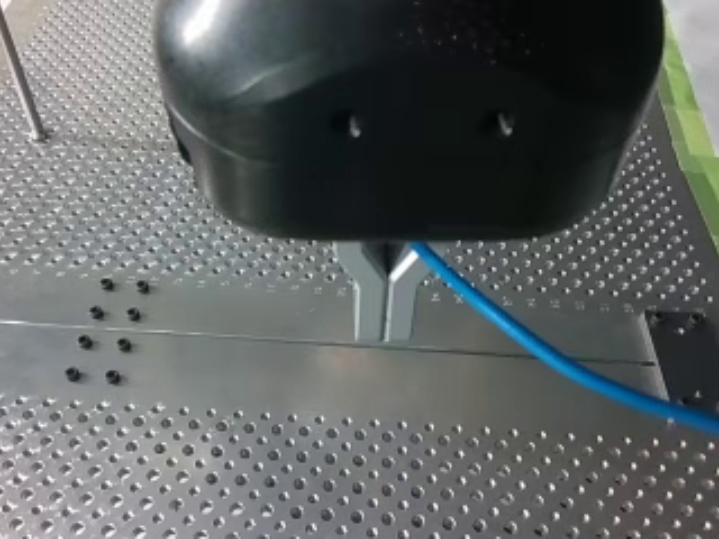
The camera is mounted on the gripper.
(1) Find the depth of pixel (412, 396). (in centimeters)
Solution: 51.1 centimeters.
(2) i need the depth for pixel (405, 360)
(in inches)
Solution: 21.0 inches.
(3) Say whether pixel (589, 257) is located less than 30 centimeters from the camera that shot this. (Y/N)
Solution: N.
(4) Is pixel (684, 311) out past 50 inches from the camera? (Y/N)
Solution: N.
